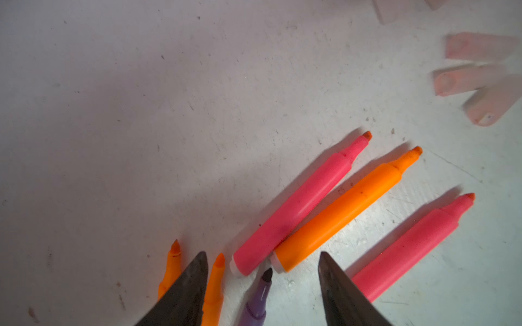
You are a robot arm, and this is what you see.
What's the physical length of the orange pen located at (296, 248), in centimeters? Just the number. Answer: 12.1
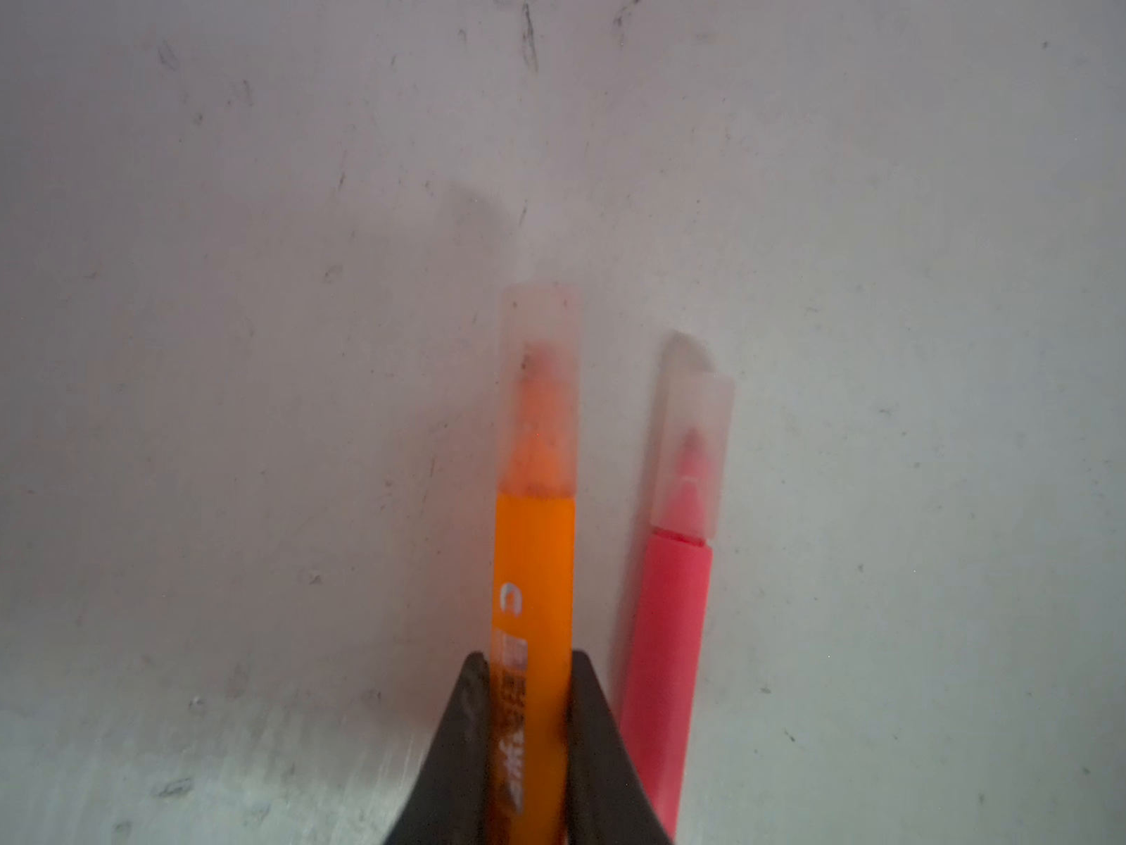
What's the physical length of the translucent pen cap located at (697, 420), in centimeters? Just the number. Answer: 4.0
